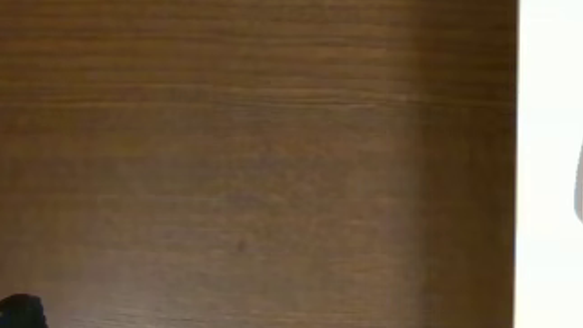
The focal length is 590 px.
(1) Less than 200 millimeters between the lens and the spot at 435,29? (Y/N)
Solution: N
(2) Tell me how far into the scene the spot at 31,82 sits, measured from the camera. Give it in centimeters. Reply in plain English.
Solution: From where the picture was taken, the spot at 31,82 is about 28.5 centimeters away.
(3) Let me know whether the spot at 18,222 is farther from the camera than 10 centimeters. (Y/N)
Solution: Y
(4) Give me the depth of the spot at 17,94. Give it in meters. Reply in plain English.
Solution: Along the camera's viewing axis, the spot at 17,94 is 0.287 meters out.
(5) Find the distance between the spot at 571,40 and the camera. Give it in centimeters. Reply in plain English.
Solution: The spot at 571,40 lies at roughly 24.7 centimeters from the camera.
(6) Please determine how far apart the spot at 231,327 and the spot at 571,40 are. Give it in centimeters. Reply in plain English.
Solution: Straight-line distance, the spot at 231,327 to the spot at 571,40: 21.1 centimeters.
